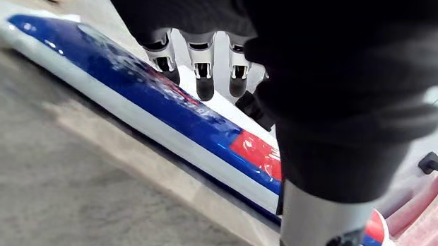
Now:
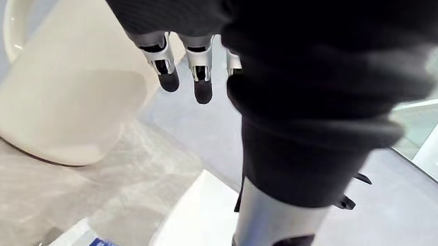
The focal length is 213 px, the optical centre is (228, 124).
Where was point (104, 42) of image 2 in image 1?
out of view
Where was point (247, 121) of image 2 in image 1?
on the gripper
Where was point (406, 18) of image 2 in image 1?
on the gripper
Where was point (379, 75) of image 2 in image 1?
on the gripper
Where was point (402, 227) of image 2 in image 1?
hidden
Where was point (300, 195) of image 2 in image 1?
on the gripper
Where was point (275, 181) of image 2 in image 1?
on the gripper
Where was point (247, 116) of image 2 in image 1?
on the gripper
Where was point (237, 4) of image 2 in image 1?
on the gripper
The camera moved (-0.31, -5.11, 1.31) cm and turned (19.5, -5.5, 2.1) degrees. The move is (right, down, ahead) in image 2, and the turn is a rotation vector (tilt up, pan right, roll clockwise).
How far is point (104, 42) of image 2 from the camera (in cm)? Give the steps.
Same point in image 1: out of view, so can't triangulate
Estimated depth ≈ 15.5 cm
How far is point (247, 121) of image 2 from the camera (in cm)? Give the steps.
Same point in image 1: it moves with the camera, so can't triangulate
Estimated depth ≈ 6.5 cm
